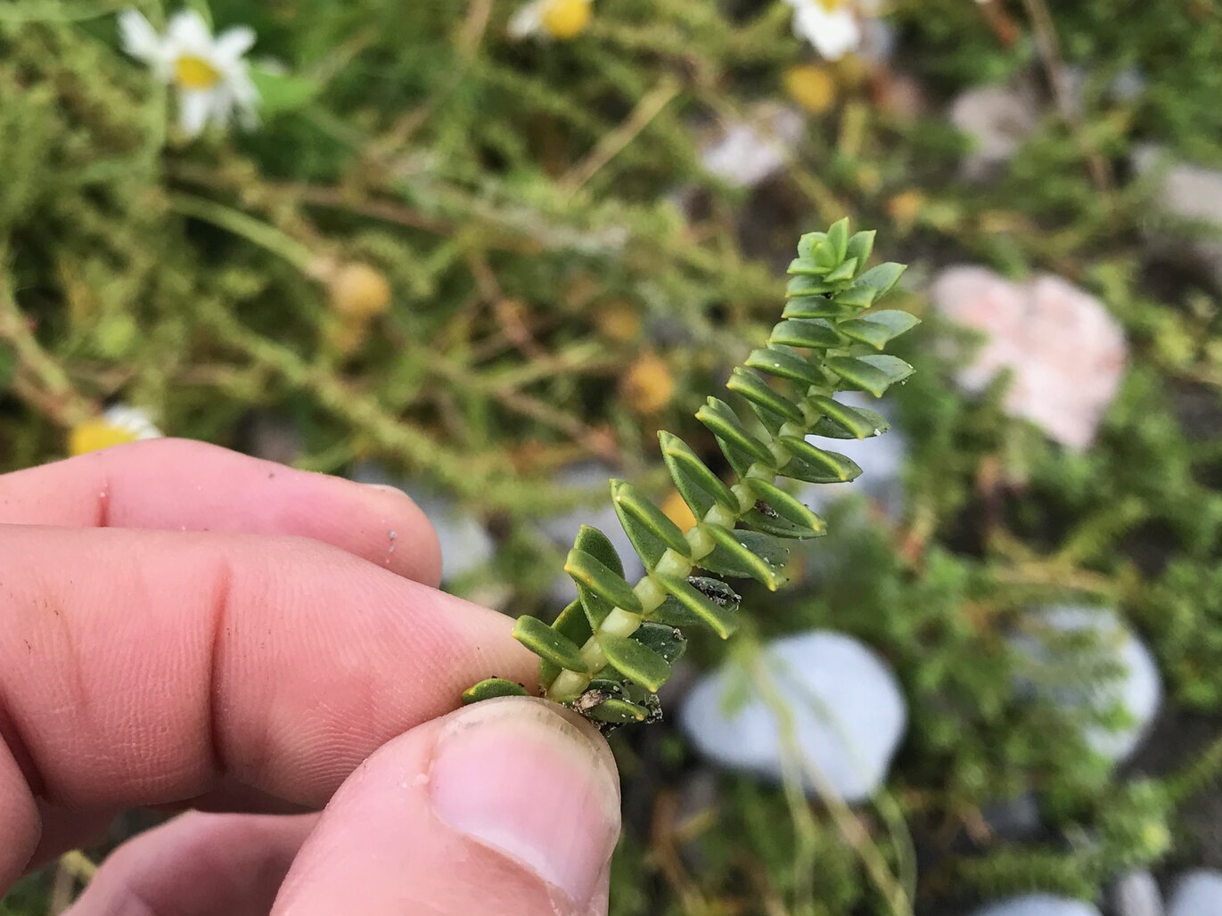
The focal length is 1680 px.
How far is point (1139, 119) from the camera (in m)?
0.355
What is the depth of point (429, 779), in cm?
16.6
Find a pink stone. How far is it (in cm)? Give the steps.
Pixel: (1037, 347)
Endpoints: (947, 270), (1107, 405)
Size in the image = √((1107 − 947)² + (405 − 270)²) = 209 px
Real size ≈ 4.2 cm
Depth = focal length × real size / size in the image = 1680 × 4.2 / 209 = 33.8 cm
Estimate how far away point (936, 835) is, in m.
0.301
